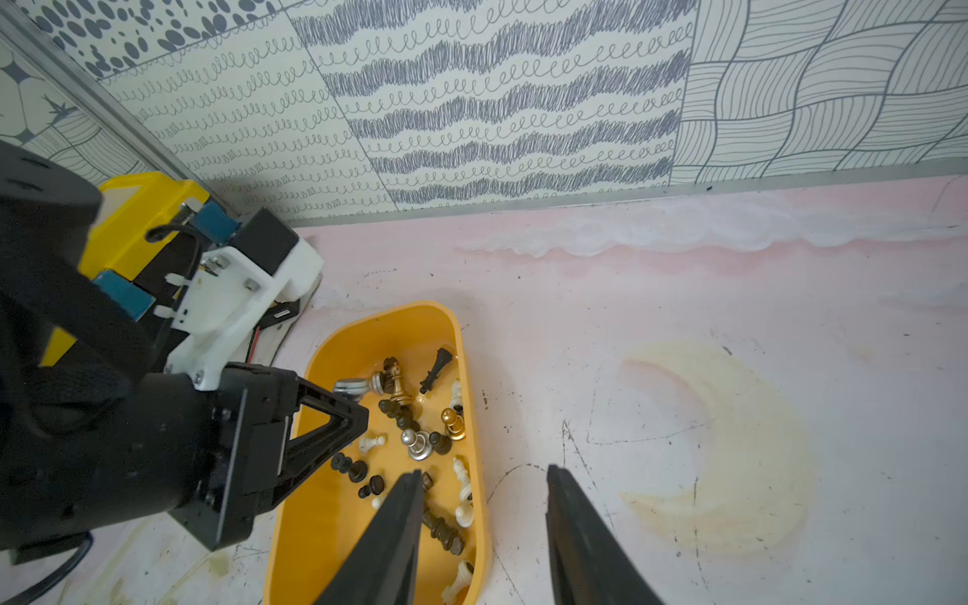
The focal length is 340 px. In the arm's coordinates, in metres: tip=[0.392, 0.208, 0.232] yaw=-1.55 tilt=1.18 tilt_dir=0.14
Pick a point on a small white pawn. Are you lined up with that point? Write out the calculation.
Small white pawn: pixel (459, 465)
Where the gripper would land if lowered straight down: (557, 558)
Offset right in the image ≈ -0.076 m
Offset up in the image ≈ 0.064 m
Image right, in the arm's axes = (cos(yaw), sin(yaw)) = (cos(-1.55), sin(-1.55)) = (0.021, -1.000)
Image up, in the arm's axes = (-sin(yaw), cos(yaw)) = (1.000, 0.021)
Move = offset right * image right + offset up * image up = -0.076 * (0.021, -1.000) + 0.064 * (1.000, 0.021) = (0.062, 0.077) m
New position = tip + move = (0.392, 0.208) + (0.062, 0.077) = (0.454, 0.285) m
Length of the move = sqrt(0.062^2 + 0.077^2) = 0.099 m
Lined up (within 0.02 m)? 0.099 >= 0.02, so no
